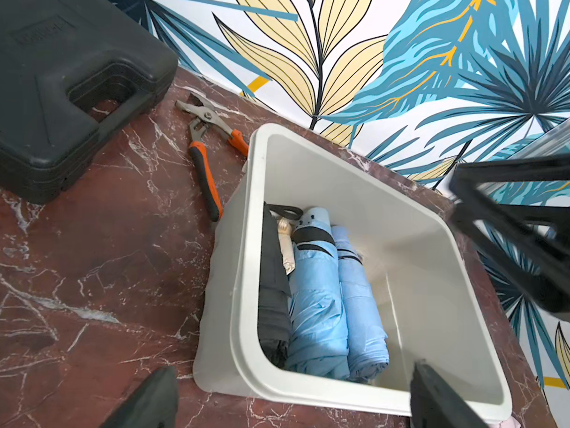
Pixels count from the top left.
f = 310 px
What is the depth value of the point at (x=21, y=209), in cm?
about 28.0 cm
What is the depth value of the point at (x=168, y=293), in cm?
about 31.7 cm
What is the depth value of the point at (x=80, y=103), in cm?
about 31.6 cm
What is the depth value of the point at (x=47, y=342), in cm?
about 24.8 cm
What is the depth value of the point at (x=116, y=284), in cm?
about 29.5 cm
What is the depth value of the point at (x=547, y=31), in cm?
about 54.9 cm
